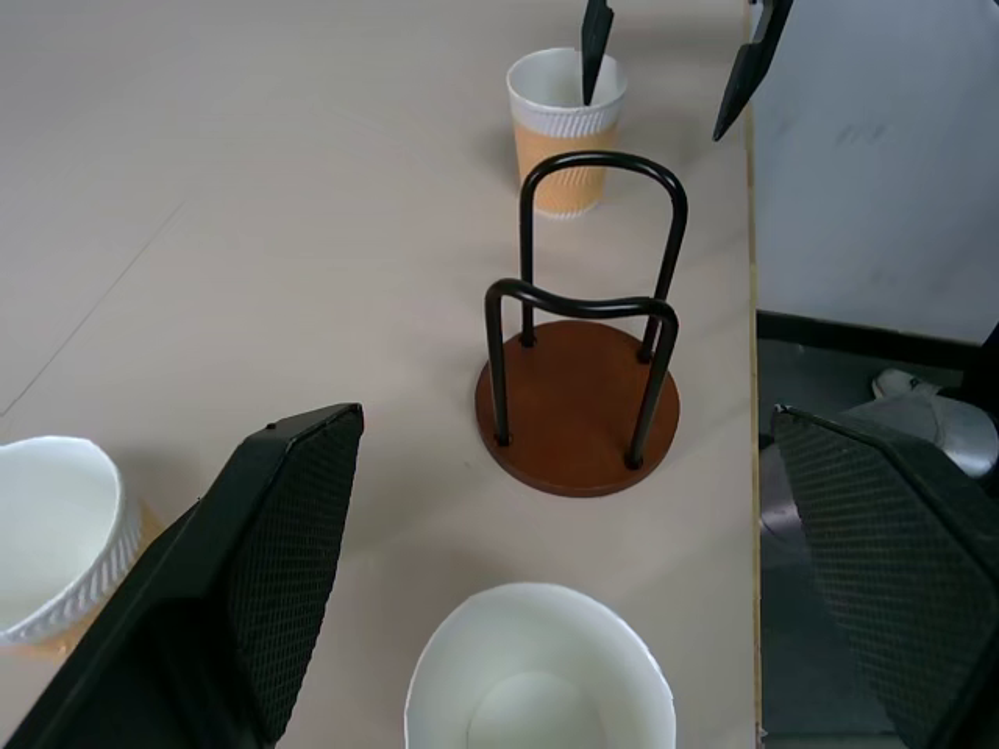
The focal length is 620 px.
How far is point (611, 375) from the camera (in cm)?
32.4
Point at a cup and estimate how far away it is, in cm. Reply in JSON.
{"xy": [533, 667], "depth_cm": 23.2}
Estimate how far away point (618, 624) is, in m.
0.177
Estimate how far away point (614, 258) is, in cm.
38.7
